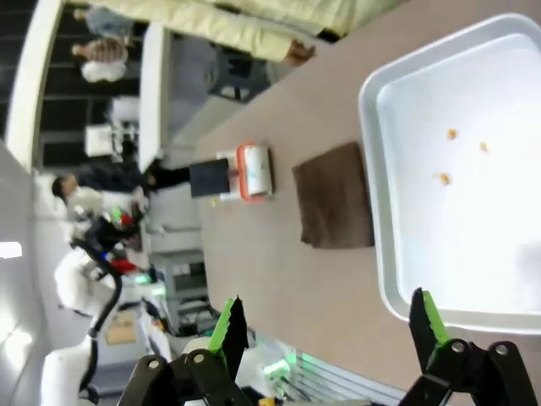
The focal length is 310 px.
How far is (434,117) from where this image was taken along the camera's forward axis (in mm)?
347

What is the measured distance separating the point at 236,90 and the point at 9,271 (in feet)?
12.341

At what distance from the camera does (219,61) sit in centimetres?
197.2

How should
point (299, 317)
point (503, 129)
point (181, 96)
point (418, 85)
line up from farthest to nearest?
point (181, 96) → point (299, 317) → point (418, 85) → point (503, 129)

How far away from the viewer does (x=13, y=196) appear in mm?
3503

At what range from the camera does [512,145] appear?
26.2 centimetres

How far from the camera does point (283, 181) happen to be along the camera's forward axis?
638 mm

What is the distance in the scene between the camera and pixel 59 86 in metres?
4.649

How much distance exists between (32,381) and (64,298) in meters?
4.176

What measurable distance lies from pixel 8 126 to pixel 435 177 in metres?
6.176

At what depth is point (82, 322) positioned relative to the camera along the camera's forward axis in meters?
4.677

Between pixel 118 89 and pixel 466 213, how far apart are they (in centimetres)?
637.8

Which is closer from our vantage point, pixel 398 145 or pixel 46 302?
pixel 398 145

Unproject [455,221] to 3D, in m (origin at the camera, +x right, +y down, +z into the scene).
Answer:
(0.236, 0.011, 0.335)

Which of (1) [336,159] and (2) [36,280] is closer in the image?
(1) [336,159]

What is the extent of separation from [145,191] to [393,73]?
202.2 centimetres

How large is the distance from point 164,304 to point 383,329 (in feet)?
6.558

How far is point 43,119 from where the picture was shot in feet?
15.341

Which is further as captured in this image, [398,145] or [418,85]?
[398,145]

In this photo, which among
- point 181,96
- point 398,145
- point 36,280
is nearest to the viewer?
point 398,145

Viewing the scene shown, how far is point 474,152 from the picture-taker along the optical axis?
1.003 feet

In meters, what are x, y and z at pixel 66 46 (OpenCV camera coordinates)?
(-3.885, -3.219, 4.499)

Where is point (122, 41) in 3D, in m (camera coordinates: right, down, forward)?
(-2.005, -2.404, 3.553)
